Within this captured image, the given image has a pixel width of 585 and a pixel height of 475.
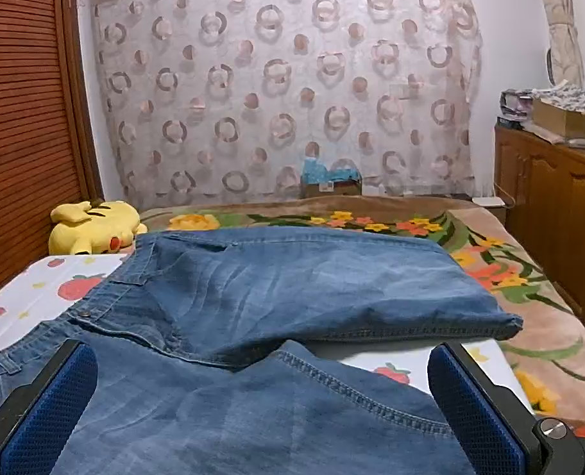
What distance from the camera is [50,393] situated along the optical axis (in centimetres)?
9.2

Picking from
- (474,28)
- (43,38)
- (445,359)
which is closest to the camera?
(445,359)

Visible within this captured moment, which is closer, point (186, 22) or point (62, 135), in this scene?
point (62, 135)

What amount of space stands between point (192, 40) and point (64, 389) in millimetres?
2636

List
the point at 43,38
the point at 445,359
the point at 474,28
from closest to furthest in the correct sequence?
the point at 445,359 < the point at 43,38 < the point at 474,28

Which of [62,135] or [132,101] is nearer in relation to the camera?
[62,135]

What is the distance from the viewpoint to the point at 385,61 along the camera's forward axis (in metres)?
2.290

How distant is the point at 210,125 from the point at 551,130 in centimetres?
197.4

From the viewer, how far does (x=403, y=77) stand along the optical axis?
2.304 metres

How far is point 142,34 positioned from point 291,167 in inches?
52.15

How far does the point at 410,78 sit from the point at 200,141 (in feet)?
4.476

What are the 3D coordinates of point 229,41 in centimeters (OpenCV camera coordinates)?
(-36.5, -121.5, 232.9)

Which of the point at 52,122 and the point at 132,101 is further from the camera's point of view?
the point at 132,101

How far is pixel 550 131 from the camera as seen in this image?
5.692 ft

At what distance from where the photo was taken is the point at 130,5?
2.276m

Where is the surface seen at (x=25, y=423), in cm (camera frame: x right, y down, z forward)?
(-6.4, 4.6, 7.8)

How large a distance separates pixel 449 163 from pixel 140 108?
1996mm

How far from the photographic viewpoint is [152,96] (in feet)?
8.059

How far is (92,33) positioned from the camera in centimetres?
234.1

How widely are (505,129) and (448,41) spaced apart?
629 mm

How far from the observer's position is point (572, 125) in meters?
1.590

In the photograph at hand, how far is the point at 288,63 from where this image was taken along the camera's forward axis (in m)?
2.351

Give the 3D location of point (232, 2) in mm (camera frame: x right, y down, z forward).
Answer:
(-342, -1459, 2250)
